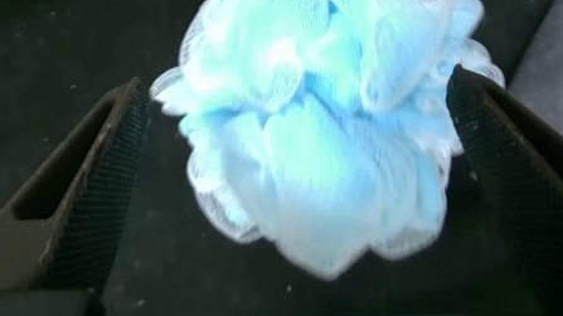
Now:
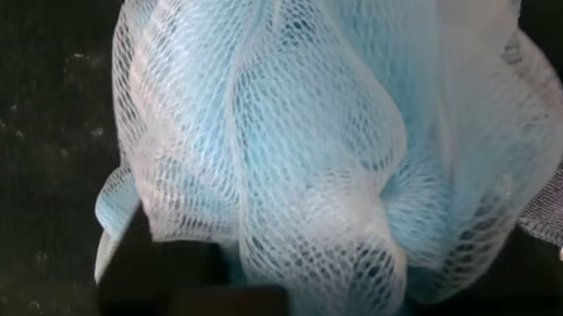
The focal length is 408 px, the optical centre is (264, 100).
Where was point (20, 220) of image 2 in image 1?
[142, 188]
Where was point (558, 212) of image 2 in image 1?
hidden
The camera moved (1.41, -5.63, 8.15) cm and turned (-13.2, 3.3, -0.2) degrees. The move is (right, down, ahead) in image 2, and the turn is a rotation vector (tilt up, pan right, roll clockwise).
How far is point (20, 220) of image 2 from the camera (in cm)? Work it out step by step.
Same point in image 1: (142, 188)
Lens distortion: small
With the camera's turn undone = (142, 188) rotated by (13.2, -3.3, 0.2) degrees = (119, 93)
Disparity in y = 93 - 220 = -127 px
Pixels from centre = 93 - 100 = -7 px
Depth = (focal length · move down - pixels from centre · move ahead) / disparity = (408 · (-5.63) - (-7) · 8.15) / (-127) = (-2297.04 - (-57.05)) / (-127) = -2239.99 / (-127) = 17.6 cm
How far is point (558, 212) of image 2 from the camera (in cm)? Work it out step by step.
Same point in image 1: hidden, so can't triangulate
Estimated depth ≈ 15.3 cm
